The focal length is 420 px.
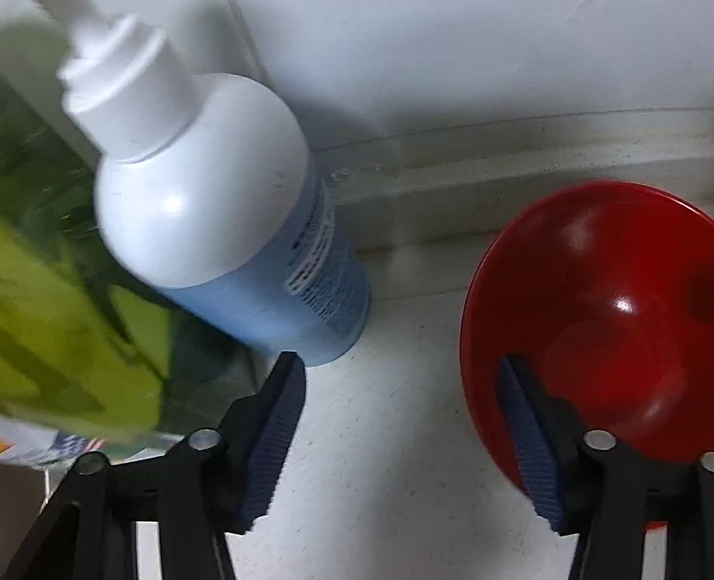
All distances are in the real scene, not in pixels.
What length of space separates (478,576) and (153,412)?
0.148 metres

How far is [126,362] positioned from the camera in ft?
0.323

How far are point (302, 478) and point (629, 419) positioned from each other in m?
0.150

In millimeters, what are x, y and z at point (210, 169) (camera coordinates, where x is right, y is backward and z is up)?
(-31, -79, 24)

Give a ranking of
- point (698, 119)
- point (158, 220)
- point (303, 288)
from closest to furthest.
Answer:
point (158, 220) → point (303, 288) → point (698, 119)

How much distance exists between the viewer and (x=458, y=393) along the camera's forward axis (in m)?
0.180

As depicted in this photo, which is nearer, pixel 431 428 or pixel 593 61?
pixel 593 61

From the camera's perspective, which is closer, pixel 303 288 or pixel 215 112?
pixel 215 112

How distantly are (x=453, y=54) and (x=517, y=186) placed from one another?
7.5 centimetres

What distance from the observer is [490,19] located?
0.348 ft

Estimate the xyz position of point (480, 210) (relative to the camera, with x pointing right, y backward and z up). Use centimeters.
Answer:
(5.9, -18.9, 3.8)

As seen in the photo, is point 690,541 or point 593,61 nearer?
point 690,541

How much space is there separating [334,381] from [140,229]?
12.9 cm

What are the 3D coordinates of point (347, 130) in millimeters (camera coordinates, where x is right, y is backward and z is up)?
(-4, -151, 61)

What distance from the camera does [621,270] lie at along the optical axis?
152mm

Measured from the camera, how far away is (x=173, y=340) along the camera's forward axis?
0.119 m

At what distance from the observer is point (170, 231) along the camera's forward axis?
0.085 meters

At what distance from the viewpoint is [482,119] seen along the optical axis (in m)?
0.148

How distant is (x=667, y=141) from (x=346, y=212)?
0.162 metres

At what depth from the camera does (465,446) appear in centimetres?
17.0

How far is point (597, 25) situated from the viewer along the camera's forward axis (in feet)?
0.338

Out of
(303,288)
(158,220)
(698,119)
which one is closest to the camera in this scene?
(158,220)

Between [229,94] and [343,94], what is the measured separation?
0.065m
